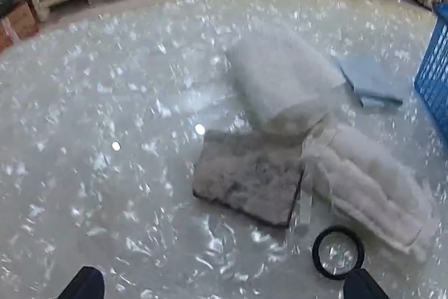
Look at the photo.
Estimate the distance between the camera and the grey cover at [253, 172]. It's 24.7 centimeters away.
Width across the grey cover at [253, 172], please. roughly 9.2 centimeters
